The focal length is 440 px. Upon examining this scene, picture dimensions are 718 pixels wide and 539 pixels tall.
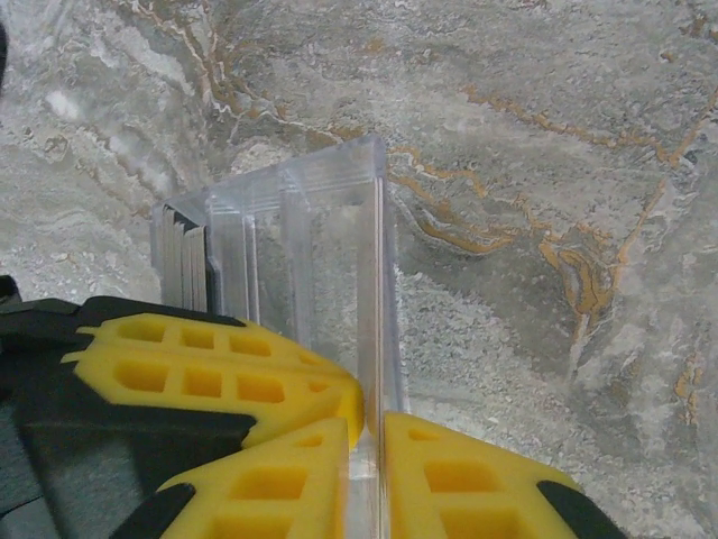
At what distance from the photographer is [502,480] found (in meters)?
0.065

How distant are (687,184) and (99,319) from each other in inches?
6.73

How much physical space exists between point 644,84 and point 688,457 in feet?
0.389

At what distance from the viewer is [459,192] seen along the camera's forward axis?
0.538ft

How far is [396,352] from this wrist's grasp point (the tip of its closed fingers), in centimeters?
7.6

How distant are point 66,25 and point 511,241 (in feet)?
0.941

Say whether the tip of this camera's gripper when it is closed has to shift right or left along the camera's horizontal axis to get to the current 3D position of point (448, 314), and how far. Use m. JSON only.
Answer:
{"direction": "right", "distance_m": 0.032}

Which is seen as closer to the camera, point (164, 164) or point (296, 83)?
point (296, 83)

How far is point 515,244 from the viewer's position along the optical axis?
155 millimetres

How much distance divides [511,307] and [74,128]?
0.259 m

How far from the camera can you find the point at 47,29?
267 mm

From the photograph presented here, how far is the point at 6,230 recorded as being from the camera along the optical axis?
10.77 inches

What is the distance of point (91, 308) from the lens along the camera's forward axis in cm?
10.4

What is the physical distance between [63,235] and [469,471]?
0.877 feet

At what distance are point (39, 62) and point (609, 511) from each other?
37.0 cm

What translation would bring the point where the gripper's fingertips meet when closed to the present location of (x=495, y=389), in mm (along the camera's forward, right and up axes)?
(62, 47, -7)

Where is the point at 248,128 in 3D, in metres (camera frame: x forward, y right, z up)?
(0.204, -0.052, 0.066)

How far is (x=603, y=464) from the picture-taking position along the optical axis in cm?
14.1

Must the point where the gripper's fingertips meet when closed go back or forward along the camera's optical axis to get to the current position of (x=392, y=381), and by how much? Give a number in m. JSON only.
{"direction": "forward", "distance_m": 0.075}

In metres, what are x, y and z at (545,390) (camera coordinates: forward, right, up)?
(0.149, 0.063, -0.041)

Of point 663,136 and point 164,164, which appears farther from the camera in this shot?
point 164,164

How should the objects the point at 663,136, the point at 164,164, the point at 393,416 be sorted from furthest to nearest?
the point at 164,164 → the point at 663,136 → the point at 393,416

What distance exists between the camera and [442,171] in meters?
0.167

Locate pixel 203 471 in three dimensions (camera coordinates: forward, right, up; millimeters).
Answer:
(69, -25, -32)

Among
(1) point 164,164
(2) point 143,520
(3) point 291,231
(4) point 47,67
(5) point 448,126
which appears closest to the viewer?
(2) point 143,520

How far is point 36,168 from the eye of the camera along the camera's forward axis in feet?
0.869

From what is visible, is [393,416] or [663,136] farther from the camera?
[663,136]
